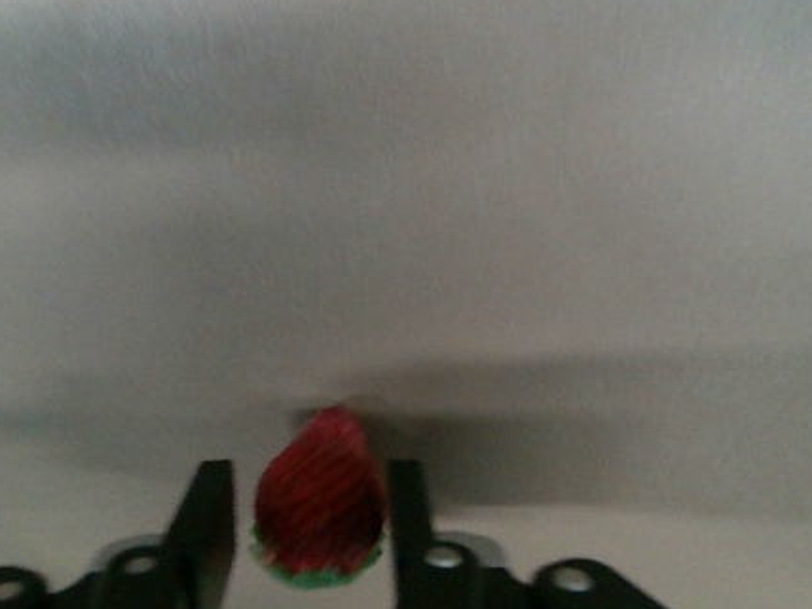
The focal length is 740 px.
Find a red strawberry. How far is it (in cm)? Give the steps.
Pixel: (321, 496)
Edges: (312, 419), (326, 584)
Span in pixels = √((326 - 312)² + (584 - 419)²) = 166 px
Real span ≈ 3.2 cm
Distance from the camera = focal length · real span / span in pixels = 740 · 3.2 / 166 = 14.3 cm
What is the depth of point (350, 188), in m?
0.15
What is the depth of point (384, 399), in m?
0.17
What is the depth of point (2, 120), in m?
0.17
